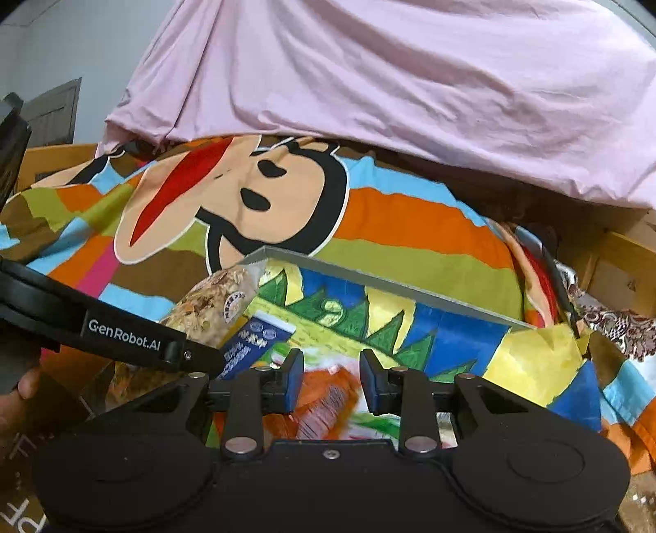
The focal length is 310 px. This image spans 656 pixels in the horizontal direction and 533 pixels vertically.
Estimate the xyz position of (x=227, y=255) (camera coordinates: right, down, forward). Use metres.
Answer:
(-0.118, -0.031, 0.334)

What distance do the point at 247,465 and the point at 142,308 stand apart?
27.0cm

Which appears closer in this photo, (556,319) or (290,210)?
(556,319)

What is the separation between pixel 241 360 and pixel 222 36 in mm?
831

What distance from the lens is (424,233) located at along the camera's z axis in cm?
37.0

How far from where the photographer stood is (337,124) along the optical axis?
1.602 feet

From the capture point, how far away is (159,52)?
0.542 metres

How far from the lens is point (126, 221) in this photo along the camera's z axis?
1.088ft

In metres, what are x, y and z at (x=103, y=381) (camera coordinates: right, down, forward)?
(-0.169, 0.073, 0.172)

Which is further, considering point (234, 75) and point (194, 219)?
point (234, 75)

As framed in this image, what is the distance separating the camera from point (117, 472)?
1.50 inches

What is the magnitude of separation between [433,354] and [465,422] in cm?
20.0

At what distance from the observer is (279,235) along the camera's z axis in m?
0.369

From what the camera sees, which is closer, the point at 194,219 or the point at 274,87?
the point at 194,219

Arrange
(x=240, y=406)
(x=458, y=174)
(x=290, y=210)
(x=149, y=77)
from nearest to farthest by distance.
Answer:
1. (x=240, y=406)
2. (x=290, y=210)
3. (x=458, y=174)
4. (x=149, y=77)

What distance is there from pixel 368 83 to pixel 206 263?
0.434 metres

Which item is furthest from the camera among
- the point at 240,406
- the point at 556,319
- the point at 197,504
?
the point at 556,319

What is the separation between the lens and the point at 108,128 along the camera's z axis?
503mm

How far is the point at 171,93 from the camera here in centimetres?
57.3

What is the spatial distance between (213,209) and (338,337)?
0.222 meters

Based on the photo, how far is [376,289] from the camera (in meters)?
0.311

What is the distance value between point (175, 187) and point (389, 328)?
340 mm

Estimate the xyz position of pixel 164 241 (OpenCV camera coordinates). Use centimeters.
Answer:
(-19.5, -4.8, 31.7)
